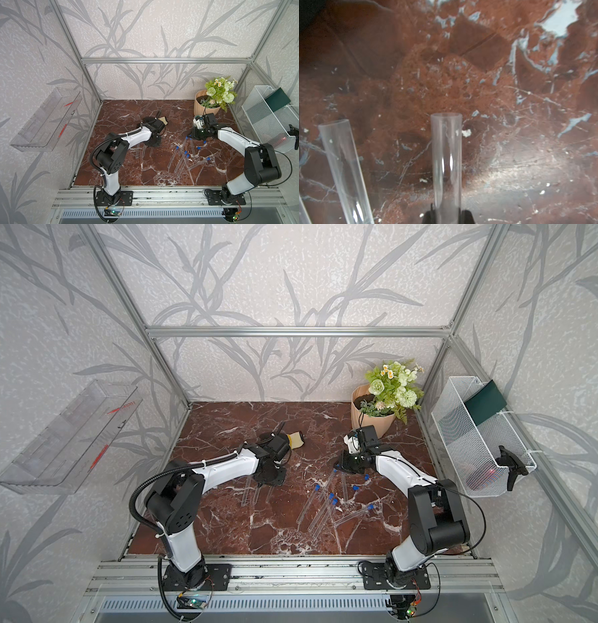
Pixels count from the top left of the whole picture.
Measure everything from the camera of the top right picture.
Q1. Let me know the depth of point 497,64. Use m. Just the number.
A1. 0.098

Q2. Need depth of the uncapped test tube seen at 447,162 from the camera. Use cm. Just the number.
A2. 10.6

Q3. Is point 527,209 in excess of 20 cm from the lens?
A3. Nope

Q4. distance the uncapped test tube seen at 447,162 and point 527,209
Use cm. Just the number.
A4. 6.4

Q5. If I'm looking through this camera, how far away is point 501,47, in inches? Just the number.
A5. 3.8

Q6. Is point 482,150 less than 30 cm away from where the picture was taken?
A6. Yep

